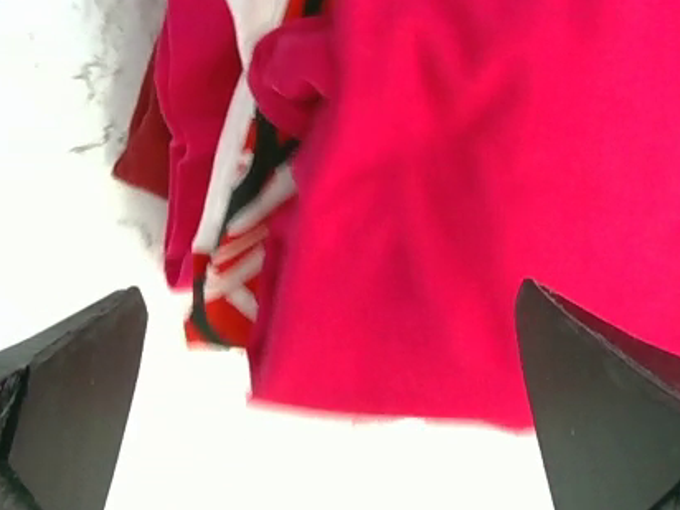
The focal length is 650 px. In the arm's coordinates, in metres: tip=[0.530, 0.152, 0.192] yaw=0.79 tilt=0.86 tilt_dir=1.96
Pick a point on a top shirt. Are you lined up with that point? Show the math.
Top shirt: pixel (525, 154)
Spot straight below the gripper: (217, 246)
Offset right in the picture ≈ 0.085 m
Offset up in the picture ≈ 0.034 m
Picture right, in the arm's axes = (cos(yaw), sin(yaw)) = (cos(0.79), sin(0.79)) = (0.704, 0.710)
Picture up, in the arm's axes = (-sin(yaw), cos(yaw)) = (-0.710, 0.704)
Move = offset right * picture right + offset up * picture up = 0.085 * (0.704, 0.710) + 0.034 * (-0.710, 0.704) = (0.036, 0.084) m
Goal = tip + move = (0.530, 0.152) + (0.036, 0.084) = (0.566, 0.236) m
Distance to move = sqrt(0.036^2 + 0.084^2) = 0.091 m
Lined up (within 0.02 m)? 0.091 >= 0.02, so no
